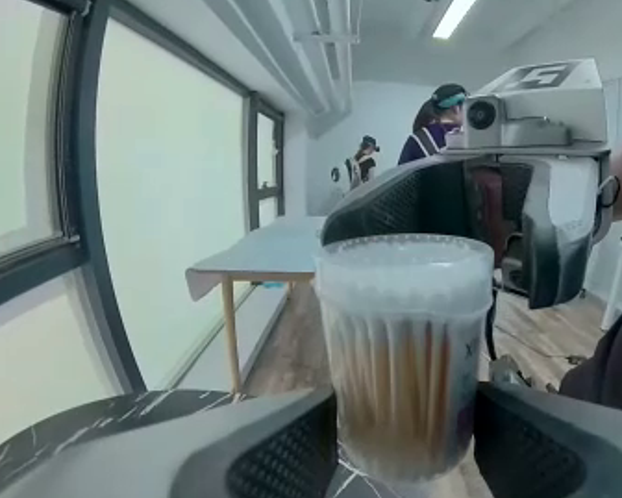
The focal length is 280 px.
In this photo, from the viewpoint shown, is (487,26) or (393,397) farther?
(487,26)

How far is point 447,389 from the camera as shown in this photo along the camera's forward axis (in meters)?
0.079

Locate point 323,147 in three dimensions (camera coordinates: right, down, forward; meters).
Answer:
(0.129, -1.474, 4.011)

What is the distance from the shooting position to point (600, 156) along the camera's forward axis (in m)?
0.088

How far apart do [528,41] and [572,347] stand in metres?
4.224

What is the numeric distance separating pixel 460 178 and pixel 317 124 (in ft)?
13.832

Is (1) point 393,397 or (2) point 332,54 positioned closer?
(1) point 393,397

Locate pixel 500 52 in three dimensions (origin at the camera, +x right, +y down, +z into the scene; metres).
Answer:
(2.784, -3.268, 3.246)

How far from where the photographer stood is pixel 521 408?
6.4cm

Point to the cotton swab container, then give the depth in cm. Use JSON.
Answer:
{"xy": [406, 348], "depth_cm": 7.8}

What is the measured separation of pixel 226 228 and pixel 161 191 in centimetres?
79.8

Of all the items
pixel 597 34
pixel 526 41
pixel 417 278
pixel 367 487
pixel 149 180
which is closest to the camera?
pixel 417 278

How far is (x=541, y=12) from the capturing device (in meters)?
2.018

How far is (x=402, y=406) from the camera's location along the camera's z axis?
0.273 ft

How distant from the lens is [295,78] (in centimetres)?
247.0

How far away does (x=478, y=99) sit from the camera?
13.2 cm

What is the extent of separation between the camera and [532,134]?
11.3 centimetres

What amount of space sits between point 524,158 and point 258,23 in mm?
1893
